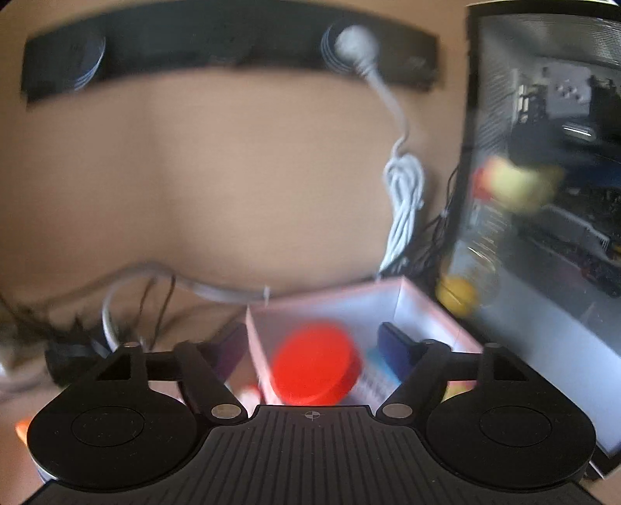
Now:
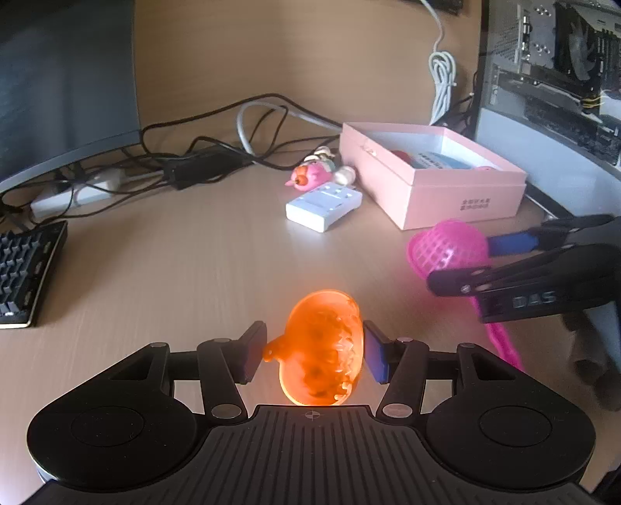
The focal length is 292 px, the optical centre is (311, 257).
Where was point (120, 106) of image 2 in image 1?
out of view
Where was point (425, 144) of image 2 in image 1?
[373, 308]
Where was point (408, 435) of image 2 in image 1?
on the gripper
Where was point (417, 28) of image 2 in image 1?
[368, 122]
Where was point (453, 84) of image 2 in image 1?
[418, 206]
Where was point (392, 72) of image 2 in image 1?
[329, 197]
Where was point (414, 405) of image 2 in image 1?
on the gripper
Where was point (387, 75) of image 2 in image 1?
[321, 205]
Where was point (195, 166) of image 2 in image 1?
[72, 363]
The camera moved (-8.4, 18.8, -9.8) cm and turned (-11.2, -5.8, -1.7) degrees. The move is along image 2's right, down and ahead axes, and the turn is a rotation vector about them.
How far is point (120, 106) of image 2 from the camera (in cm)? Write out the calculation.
Match in image 1: out of view, so can't triangulate
Depth by eye: about 24.4 cm
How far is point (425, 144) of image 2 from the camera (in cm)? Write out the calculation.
Match in image 1: (373, 308)
Lens distortion: too large to triangulate
Depth by eye: about 44.2 cm
